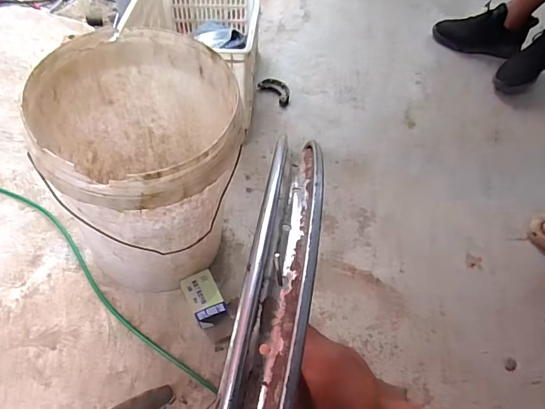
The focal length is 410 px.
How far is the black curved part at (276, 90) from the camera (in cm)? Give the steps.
Endpoints: (258, 82), (288, 104)
True span ≈ 10.2 cm
Span in pixels = √((288 − 258)² + (104 − 82)²) = 37 px
Distance = focal length × true span / span in pixels = 410 × 10.2 / 37 = 113.0 cm
